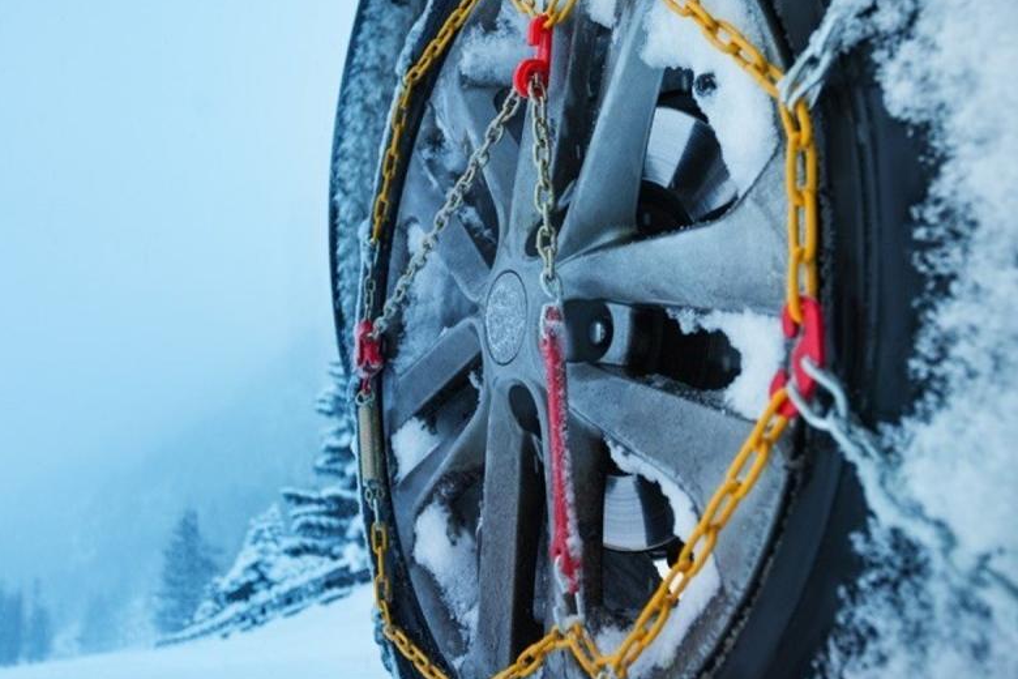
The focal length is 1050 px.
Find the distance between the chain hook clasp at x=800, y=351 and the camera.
About 49.2 cm.
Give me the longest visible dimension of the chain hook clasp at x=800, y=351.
About 5.6 cm.
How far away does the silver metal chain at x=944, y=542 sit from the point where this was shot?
About 43.4 cm.
